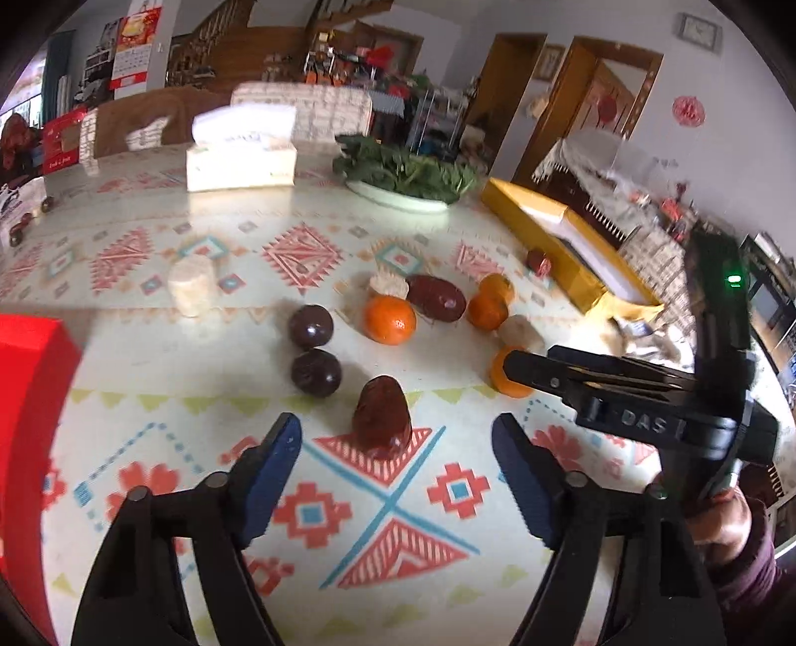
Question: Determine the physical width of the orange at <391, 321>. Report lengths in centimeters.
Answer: 3.3 centimeters

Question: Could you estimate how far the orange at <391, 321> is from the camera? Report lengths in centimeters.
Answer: 18.8 centimeters

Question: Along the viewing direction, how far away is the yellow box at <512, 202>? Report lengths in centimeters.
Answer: 41.8 centimeters

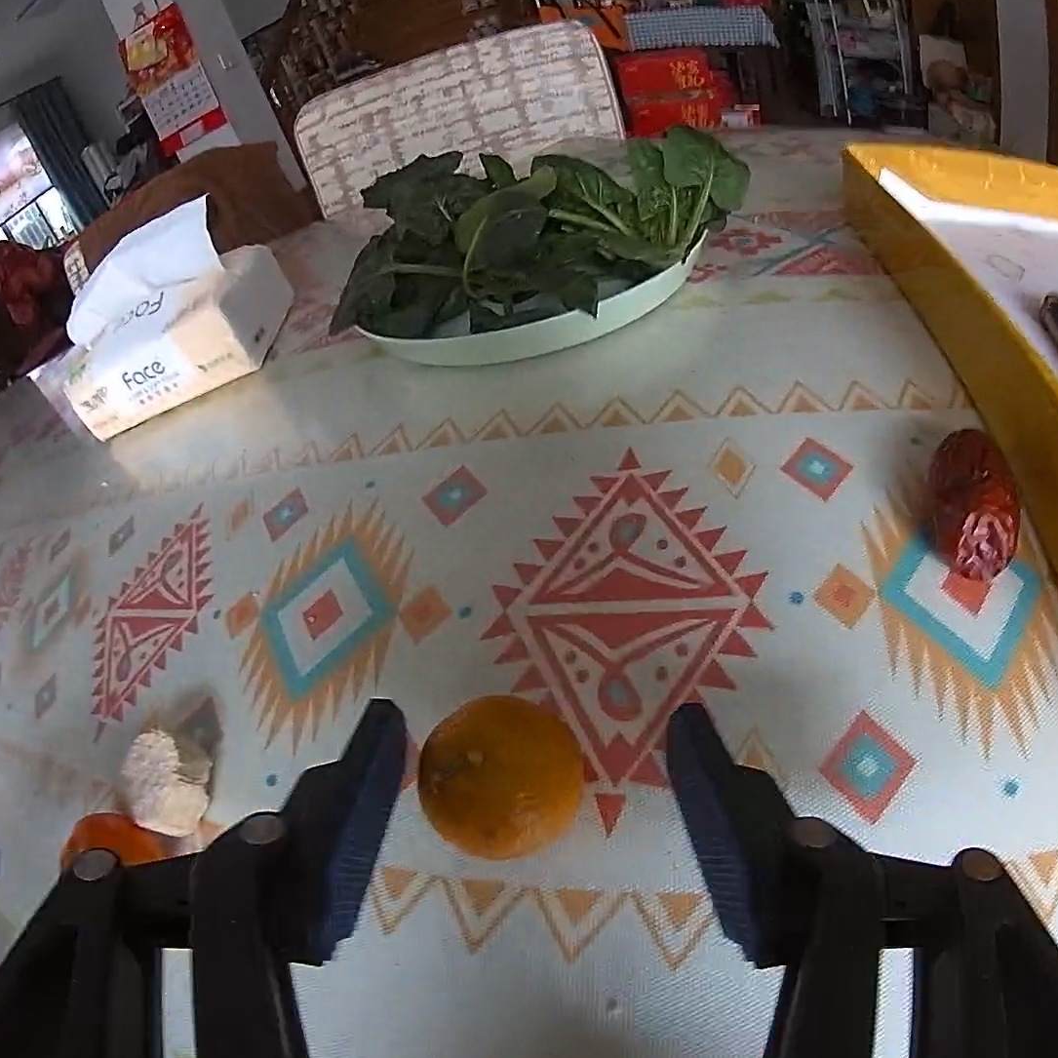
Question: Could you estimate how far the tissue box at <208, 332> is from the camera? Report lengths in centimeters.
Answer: 26.9 centimeters

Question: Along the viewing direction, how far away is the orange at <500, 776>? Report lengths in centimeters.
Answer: 10.2 centimeters

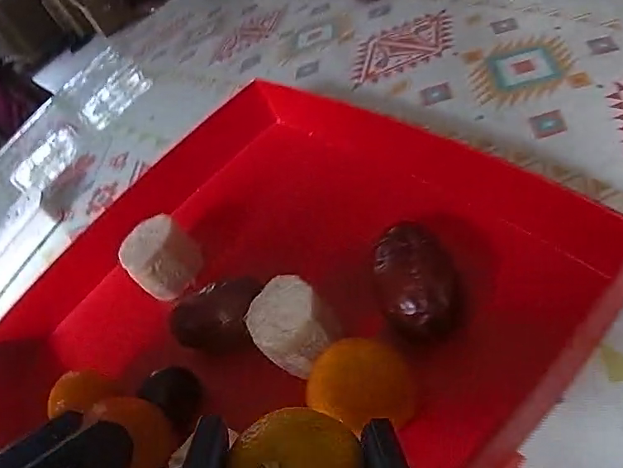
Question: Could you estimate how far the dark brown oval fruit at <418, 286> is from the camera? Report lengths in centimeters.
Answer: 16.6 centimeters

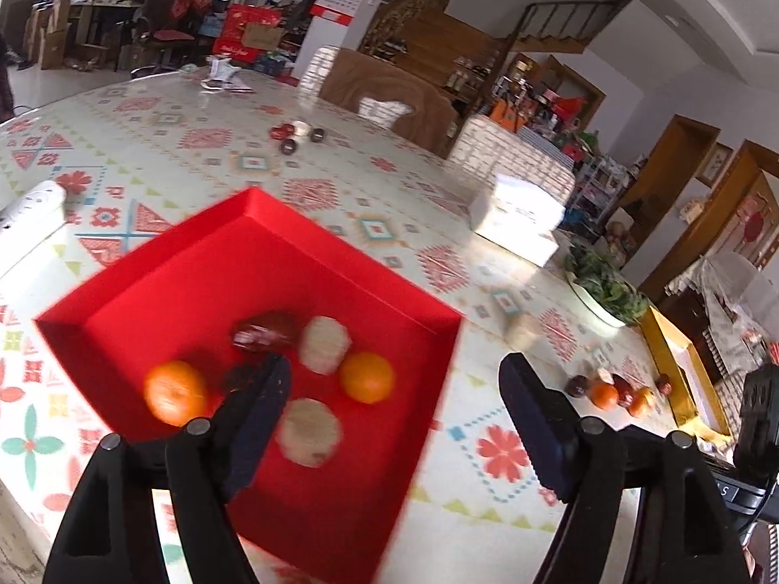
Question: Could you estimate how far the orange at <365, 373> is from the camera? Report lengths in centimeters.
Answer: 20.8 centimeters

